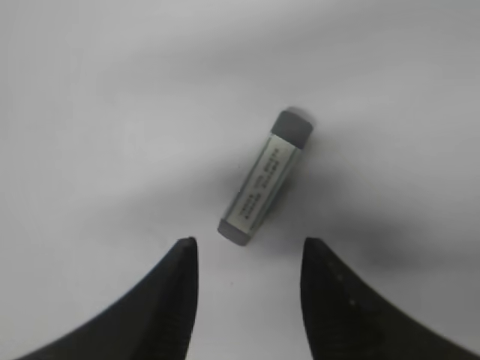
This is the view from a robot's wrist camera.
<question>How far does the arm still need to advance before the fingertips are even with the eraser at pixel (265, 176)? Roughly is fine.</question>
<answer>4 centimeters.</answer>
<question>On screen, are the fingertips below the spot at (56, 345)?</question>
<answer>Nope.</answer>
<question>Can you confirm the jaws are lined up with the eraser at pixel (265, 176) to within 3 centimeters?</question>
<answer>Yep.</answer>
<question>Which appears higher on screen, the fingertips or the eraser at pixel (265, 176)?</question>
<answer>The eraser at pixel (265, 176).</answer>
